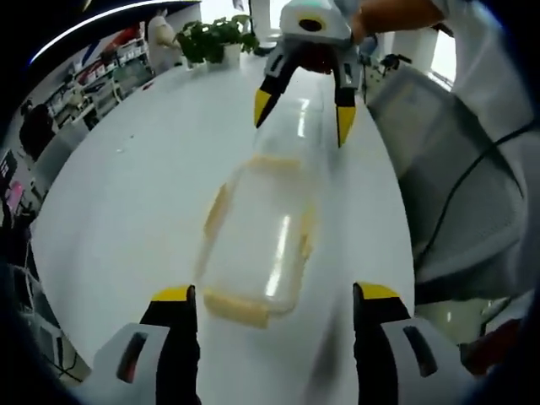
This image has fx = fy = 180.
> Check whether the container near 257,240 lies at a greater depth than the white table near 126,194. Yes or no?
No
> Straight-line distance, the container near 257,240 to the surface at 305,212?
Looks like 66mm.
> What distance is the surface at 368,214 from the camera at?
Approximately 207mm.
> Need to know if the surface at 299,242 is further from the camera than the surface at 186,144. Yes or no?
No
> How distant is the white table near 126,194 from the surface at 214,176?
It comes to 175mm.
